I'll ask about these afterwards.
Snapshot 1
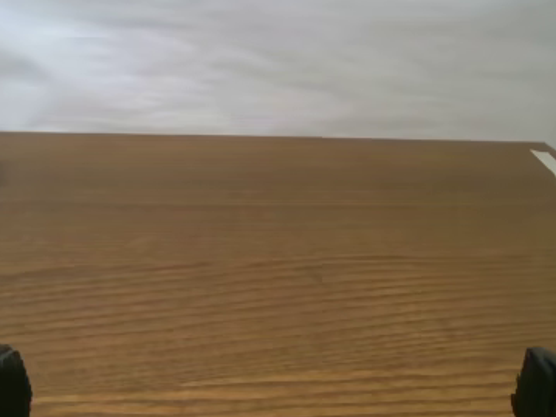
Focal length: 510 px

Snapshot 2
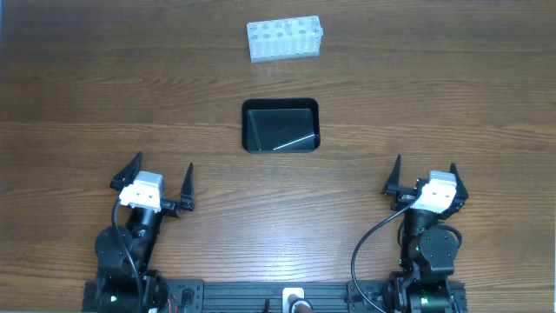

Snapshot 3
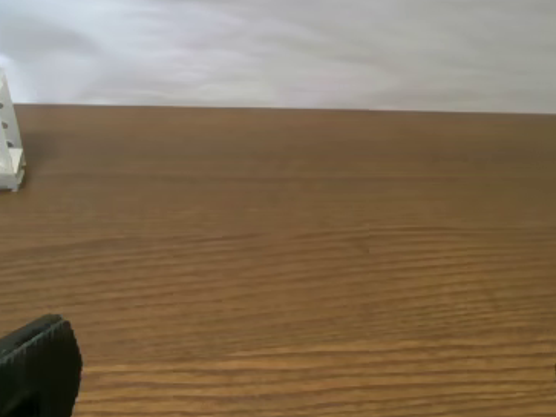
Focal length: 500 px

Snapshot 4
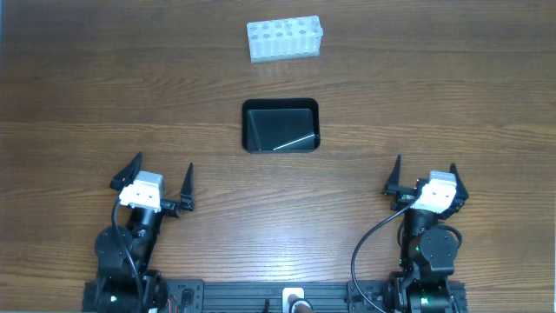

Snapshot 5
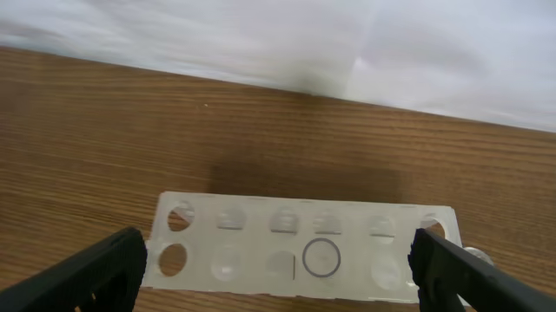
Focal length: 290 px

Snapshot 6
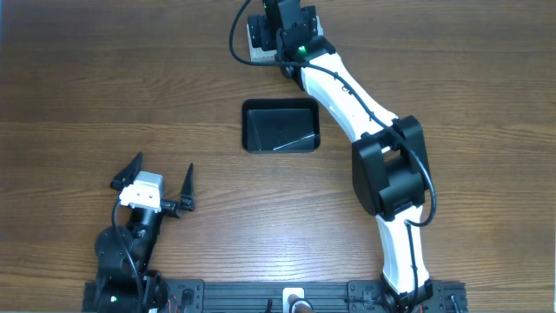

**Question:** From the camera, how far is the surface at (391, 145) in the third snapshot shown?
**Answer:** 22.6 in

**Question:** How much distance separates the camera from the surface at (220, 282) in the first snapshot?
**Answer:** 15.6 in

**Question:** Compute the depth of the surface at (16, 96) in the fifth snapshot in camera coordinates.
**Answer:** 12.5 in

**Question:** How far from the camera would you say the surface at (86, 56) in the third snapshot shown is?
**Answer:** 22.6 in

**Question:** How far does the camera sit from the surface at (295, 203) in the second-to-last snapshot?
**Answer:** 6.8 in

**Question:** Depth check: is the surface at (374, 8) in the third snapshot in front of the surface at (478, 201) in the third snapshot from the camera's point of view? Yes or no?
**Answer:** no

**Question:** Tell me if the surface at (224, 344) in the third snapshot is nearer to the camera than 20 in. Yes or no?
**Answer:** yes

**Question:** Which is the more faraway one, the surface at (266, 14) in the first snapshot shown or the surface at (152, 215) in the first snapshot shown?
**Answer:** the surface at (266, 14) in the first snapshot shown

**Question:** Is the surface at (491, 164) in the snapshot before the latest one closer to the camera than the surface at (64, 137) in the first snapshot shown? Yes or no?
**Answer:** yes

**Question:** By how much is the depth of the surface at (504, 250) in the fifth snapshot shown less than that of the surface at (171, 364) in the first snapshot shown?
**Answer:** 2.7 in

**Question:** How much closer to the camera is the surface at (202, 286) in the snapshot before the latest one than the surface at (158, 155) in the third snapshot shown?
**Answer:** 14.5 in

